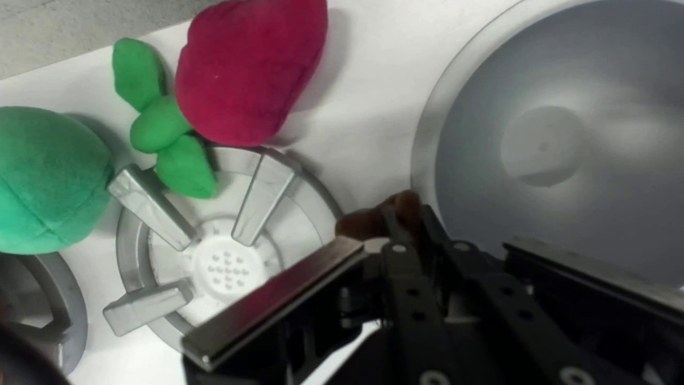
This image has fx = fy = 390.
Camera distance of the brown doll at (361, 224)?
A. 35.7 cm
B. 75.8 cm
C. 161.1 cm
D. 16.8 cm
D
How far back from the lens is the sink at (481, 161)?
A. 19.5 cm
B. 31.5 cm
A
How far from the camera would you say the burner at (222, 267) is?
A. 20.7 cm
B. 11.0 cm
A
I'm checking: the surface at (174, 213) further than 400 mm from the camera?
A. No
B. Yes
A
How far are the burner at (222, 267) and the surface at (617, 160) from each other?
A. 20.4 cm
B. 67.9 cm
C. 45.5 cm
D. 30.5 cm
A
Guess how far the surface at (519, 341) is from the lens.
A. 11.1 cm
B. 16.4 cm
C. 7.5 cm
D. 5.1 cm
C
